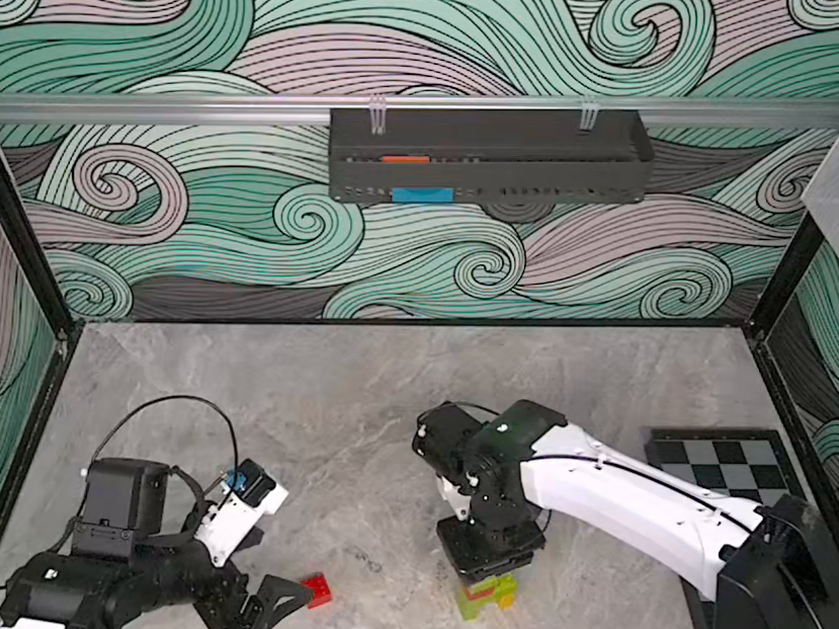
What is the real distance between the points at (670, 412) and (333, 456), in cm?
51.8
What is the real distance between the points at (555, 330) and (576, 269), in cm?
11.3
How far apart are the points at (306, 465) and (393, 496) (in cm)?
13.5
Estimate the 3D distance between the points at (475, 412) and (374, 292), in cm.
53.1
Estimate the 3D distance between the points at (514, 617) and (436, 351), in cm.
45.3
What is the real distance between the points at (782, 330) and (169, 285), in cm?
102.5
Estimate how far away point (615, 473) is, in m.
0.569
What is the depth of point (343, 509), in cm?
101.5
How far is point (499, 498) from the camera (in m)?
0.652
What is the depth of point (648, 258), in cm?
118.3
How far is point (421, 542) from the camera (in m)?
0.977
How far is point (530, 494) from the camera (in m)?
0.622
